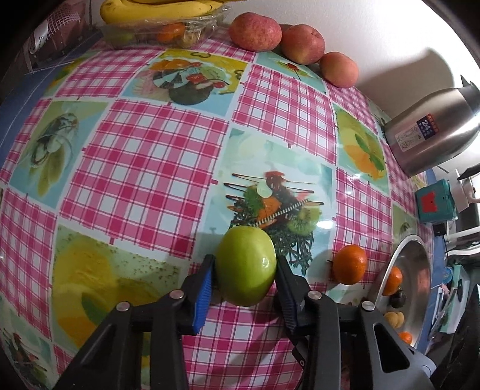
Swinging the camera left or right would put the tangerine @ x=349, y=268 closer to the centre of view. Which is it? right
If the photo is flipped horizontally, on which side of the tangerine @ x=349, y=268 would the green apple appear: left or right? right
